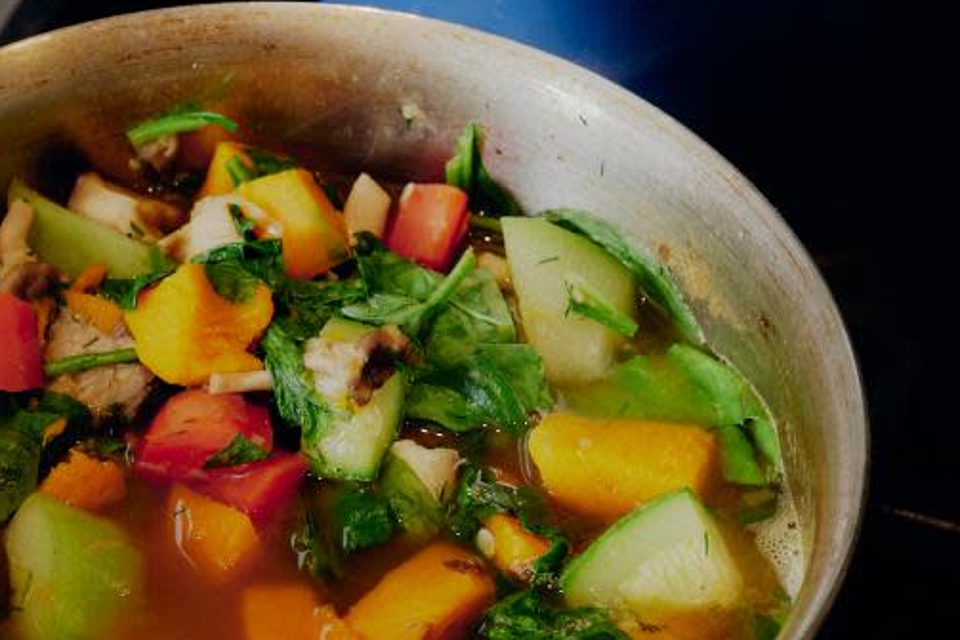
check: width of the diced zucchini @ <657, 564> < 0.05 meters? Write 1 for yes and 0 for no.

1

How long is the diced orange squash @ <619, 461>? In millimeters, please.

37 millimeters

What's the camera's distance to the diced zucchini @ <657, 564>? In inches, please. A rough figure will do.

31 inches

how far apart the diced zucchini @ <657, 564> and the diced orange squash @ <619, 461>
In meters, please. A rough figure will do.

0.03 meters

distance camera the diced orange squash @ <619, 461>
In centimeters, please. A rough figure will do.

81 centimeters

